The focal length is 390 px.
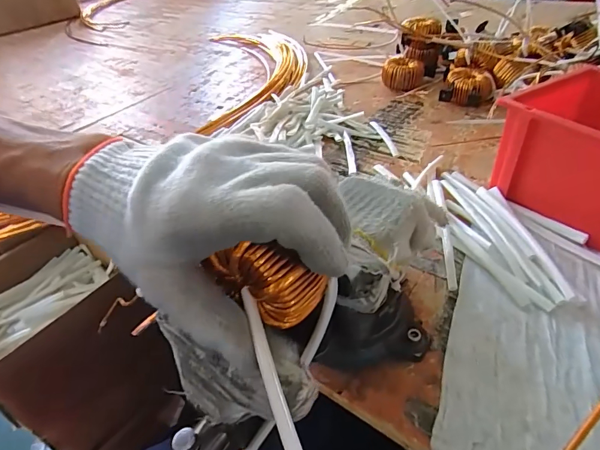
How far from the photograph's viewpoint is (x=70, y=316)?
26.97 inches

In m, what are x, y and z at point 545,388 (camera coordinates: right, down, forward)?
(0.189, 0.126, 0.303)

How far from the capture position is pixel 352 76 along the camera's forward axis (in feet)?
2.63

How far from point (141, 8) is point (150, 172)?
159.6 cm

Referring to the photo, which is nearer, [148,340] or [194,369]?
[194,369]

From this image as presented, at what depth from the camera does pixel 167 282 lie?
0.666 feet

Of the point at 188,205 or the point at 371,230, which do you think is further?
the point at 371,230

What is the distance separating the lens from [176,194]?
18.6 centimetres

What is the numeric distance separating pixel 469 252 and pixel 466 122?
11.97 inches

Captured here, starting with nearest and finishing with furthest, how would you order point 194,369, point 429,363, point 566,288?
point 194,369 < point 429,363 < point 566,288

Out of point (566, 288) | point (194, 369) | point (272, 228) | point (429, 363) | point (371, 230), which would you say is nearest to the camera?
point (272, 228)

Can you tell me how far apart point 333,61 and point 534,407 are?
30.57 inches

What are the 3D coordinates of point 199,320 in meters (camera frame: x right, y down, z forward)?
(-0.051, 0.048, 0.198)

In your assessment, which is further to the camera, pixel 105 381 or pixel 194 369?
pixel 105 381

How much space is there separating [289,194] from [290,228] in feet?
0.05

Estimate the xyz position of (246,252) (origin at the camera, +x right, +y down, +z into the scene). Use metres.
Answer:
(-0.027, 0.014, 0.198)

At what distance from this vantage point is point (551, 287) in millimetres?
366

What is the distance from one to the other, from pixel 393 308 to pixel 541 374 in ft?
0.41

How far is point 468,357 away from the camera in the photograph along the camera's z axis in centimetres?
32.6

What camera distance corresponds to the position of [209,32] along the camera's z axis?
117.0 cm

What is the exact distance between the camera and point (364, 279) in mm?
242

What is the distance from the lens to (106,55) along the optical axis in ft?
3.64

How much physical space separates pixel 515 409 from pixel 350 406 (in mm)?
122
